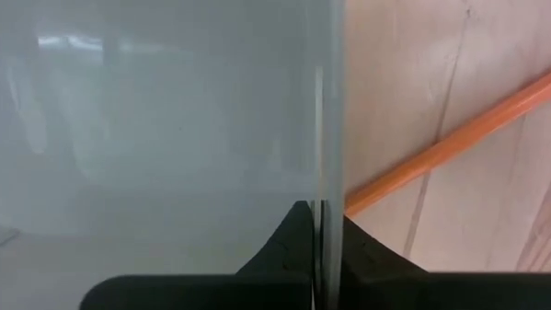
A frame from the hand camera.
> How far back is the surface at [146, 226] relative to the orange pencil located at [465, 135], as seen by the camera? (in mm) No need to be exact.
About 40 mm.
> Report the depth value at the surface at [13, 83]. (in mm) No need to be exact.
About 140 mm.
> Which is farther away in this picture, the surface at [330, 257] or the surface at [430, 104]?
The surface at [430, 104].
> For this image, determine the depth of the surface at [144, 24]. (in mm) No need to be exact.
About 126 mm.
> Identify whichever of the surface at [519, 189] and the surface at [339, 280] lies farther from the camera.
The surface at [519, 189].
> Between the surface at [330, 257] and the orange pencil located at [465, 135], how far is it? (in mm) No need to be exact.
About 78 mm.
